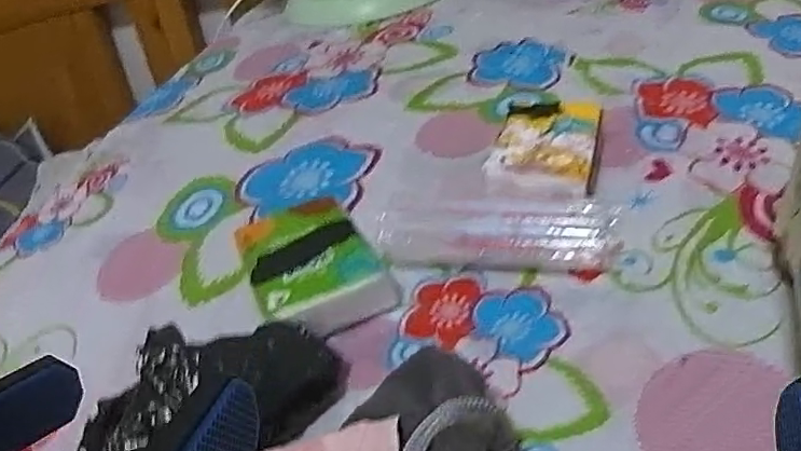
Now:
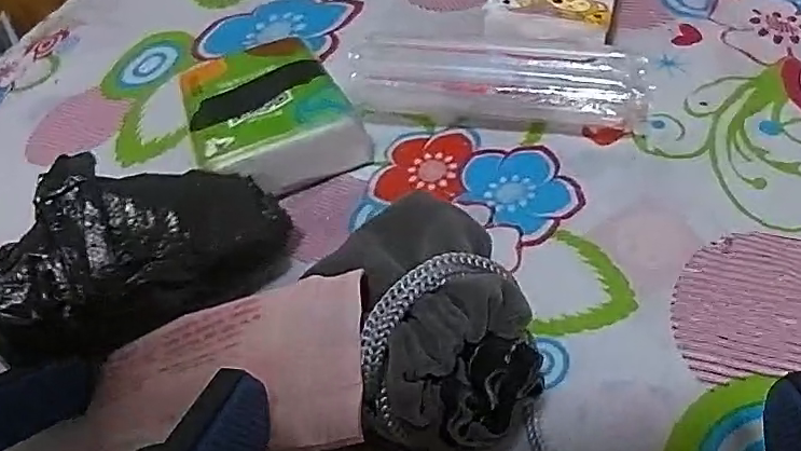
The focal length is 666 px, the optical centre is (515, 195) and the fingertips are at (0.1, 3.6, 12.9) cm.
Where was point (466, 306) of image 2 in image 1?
[470, 437]
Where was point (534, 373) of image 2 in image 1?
out of view
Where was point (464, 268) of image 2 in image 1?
[468, 410]
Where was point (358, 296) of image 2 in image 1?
[395, 434]
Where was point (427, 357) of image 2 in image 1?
out of view
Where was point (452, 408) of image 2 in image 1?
out of view
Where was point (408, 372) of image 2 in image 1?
out of view
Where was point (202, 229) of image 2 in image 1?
[272, 378]
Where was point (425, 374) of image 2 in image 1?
out of view
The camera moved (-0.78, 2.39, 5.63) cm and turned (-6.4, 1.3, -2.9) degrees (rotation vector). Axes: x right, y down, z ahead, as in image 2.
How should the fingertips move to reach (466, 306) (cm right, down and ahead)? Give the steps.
In image 1: (470, 437)
Lens distortion: too large to triangulate
Estimated depth ≈ 12.5 cm
Right of the camera = (x - centre x) × depth / focal length = (466 - 515) × 12.5 / 666 = -0.9 cm
Down from the camera = (y - centre y) × depth / focal length = (306 - 195) × 12.5 / 666 = 2.1 cm
Offset = (right, down, depth) - fingertips = (-0.9, 2.1, 12.5) - (0.1, 3.6, 12.9) = (-1.0, -1.5, -0.4) cm
If I closed now, would that point be between the fingertips? maybe
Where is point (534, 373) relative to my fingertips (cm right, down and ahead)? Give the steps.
In image 1: out of view, so can't triangulate
Estimated depth ≈ 13.1 cm
Right of the camera = (x - centre x) × depth / focal length = (534 - 515) × 13.1 / 666 = 0.4 cm
Down from the camera = (y - centre y) × depth / focal length = (373 - 195) × 13.1 / 666 = 3.5 cm
Offset = (right, down, depth) - fingertips = (0.4, 3.5, 13.1) - (0.1, 3.6, 12.9) = (0.3, -0.1, 0.2) cm
If I closed now, would that point be between the fingertips? yes
